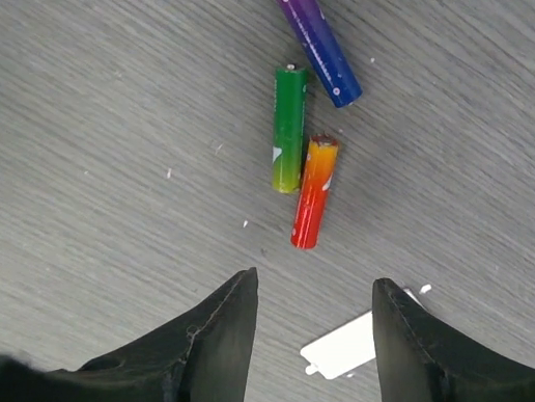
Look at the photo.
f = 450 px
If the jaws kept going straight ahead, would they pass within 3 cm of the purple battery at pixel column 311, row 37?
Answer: no
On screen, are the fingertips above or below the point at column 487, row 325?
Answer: above
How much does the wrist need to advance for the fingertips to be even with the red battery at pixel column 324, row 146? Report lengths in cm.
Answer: 3.8 cm
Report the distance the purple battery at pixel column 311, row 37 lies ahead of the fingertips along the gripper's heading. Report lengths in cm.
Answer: 4.9 cm
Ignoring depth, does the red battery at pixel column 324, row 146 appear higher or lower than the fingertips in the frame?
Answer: higher
